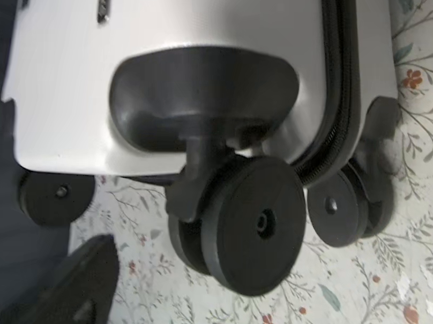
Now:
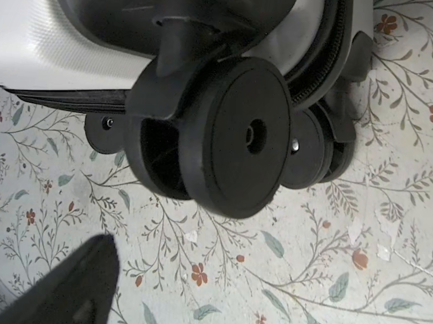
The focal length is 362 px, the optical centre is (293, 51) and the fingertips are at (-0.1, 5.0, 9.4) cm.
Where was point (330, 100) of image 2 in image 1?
[362, 160]
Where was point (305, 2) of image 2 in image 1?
[307, 96]
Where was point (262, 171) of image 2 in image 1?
[276, 253]
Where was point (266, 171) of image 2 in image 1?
[281, 251]
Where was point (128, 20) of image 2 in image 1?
[165, 136]
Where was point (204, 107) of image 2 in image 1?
[216, 209]
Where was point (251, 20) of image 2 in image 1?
[261, 119]
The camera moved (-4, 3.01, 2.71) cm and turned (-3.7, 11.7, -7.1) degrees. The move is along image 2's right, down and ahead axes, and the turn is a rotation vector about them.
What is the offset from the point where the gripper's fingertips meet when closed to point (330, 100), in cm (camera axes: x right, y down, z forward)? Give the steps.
Same point in image 1: (362, 160)
Lens distortion: small
With the camera's turn undone = (362, 160) rotated by (3.7, -11.7, 7.1) degrees = (275, 137)
Shift in x = 275 - 330 = -55 px
Pixels from centre = 275 - 293 = -18 px
Depth = (focal length × move right - pixels from centre × move ahead) / shift = (362 × (-4) - (-18) × 2.71) / (-55) = (-1448 - (-48.78)) / (-55) = -1399.22 / (-55) = 25.4 cm
Right of the camera ≈ 2.7 cm
Down from the camera ≈ 3.3 cm
Offset = (right, down, depth) - fingertips = (2.7, 3.3, 25.4) - (-0.1, 5.0, 9.4) = (2.8, -1.7, 16.0) cm
If I closed now, would that point be between the fingertips? no
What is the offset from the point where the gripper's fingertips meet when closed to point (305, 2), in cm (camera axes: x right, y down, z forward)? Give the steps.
Same point in image 1: (307, 96)
Lens distortion: small
With the camera's turn undone = (307, 96) rotated by (3.7, -11.7, 7.1) degrees = (229, 70)
Shift in x = 229 - 305 = -76 px
Pixels from centre = 229 - 293 = -64 px
Depth = (focal length × move right - pixels from centre × move ahead) / shift = (362 × (-4) - (-64) × 2.71) / (-76) = (-1448 - (-173.44)) / (-76) = -1274.56 / (-76) = 16.8 cm
Right of the camera ≈ 0.6 cm
Down from the camera ≈ -2.1 cm
Offset = (right, down, depth) - fingertips = (0.6, -2.1, 16.8) - (-0.1, 5.0, 9.4) = (0.7, -7.1, 7.4) cm
If I closed now, would that point be between the fingertips? no
